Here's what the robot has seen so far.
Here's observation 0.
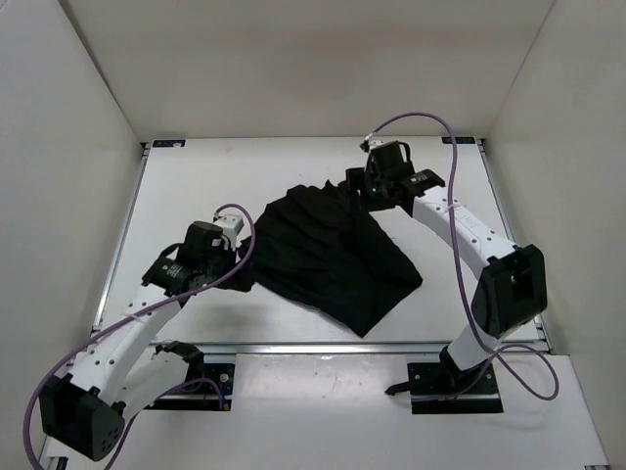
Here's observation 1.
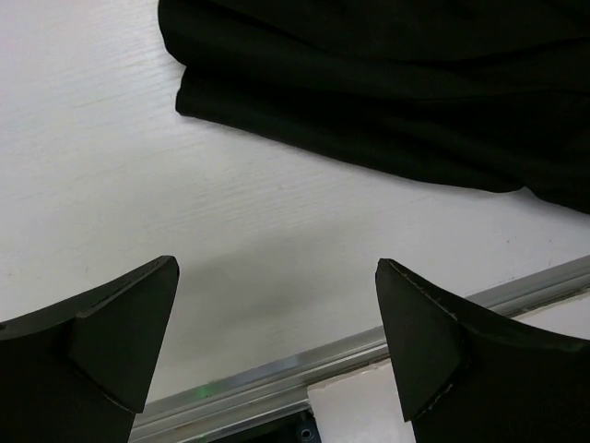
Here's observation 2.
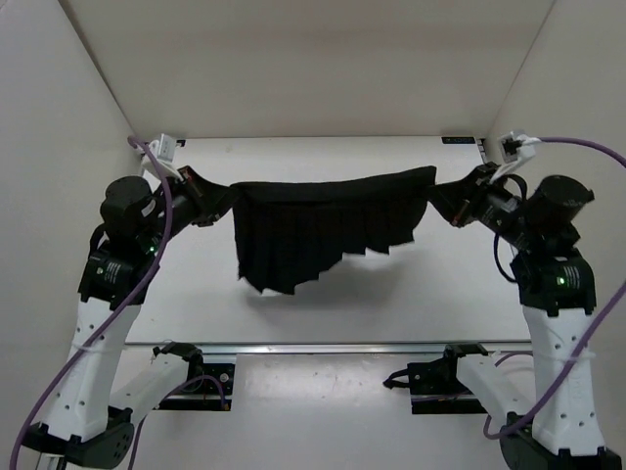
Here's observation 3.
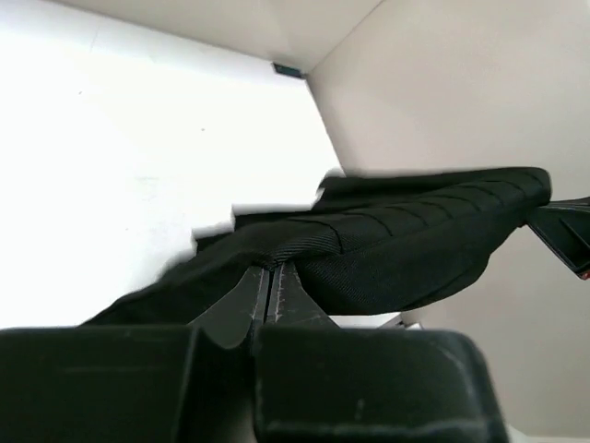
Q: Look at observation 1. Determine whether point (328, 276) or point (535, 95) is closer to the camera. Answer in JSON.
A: {"answer": "point (535, 95)"}
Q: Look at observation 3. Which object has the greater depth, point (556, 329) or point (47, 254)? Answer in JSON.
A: {"answer": "point (556, 329)"}
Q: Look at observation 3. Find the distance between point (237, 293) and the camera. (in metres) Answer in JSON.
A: {"answer_m": 0.102}
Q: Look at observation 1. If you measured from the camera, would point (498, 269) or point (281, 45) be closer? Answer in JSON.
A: {"answer": "point (281, 45)"}
